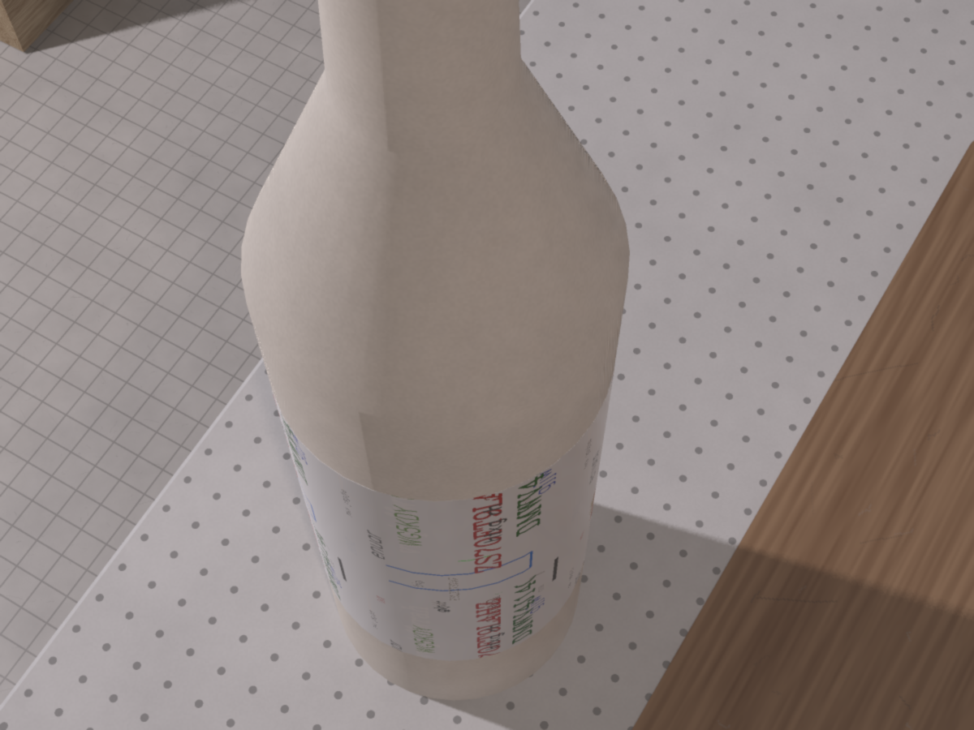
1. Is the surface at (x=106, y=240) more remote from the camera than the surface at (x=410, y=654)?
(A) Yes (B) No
A
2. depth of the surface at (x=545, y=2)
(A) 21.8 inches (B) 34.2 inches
A
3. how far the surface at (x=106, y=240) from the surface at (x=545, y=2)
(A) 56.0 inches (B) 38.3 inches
B
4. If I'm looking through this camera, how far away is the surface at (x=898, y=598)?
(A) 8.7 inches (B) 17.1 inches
B
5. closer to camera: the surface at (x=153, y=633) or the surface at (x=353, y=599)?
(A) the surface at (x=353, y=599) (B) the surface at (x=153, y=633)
A
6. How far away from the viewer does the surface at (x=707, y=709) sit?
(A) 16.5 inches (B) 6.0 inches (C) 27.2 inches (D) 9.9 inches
A
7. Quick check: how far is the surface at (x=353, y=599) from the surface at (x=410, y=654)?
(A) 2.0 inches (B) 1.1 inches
B
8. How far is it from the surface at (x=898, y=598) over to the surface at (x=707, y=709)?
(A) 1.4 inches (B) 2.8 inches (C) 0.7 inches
B
